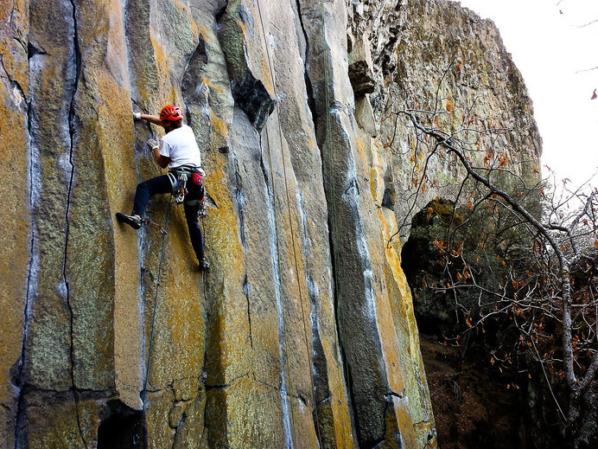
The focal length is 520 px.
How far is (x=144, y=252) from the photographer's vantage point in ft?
17.9

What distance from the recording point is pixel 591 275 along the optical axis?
36.7 ft

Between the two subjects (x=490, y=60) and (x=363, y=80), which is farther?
(x=490, y=60)

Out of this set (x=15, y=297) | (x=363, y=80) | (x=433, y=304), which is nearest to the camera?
(x=15, y=297)

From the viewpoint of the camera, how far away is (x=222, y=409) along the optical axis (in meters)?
5.40

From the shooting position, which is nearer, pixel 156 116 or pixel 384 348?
pixel 156 116

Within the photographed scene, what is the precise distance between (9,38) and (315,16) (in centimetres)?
706

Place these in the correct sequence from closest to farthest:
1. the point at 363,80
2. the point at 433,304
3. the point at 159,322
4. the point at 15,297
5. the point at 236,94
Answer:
the point at 15,297 < the point at 159,322 < the point at 236,94 < the point at 363,80 < the point at 433,304

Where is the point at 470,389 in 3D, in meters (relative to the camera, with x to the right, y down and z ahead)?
(4.38, 4.22, 13.47)

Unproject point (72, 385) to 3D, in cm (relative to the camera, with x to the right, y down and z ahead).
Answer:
(-196, 139, 449)

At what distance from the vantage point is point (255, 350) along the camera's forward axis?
6.19m

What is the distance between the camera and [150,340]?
16.7 ft

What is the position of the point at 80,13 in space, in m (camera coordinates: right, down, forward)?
(-2.26, -2.19, 5.39)

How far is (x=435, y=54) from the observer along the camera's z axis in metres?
24.2

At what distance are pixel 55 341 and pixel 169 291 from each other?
1284mm

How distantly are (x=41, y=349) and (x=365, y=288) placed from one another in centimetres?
543

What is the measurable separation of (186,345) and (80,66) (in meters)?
3.05

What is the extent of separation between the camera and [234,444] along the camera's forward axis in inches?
210

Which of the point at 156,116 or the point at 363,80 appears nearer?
the point at 156,116

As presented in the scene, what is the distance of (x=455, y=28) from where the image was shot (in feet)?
86.6

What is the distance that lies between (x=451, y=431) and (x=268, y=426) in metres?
8.32

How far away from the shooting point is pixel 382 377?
8260 millimetres

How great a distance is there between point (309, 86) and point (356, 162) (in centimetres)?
174
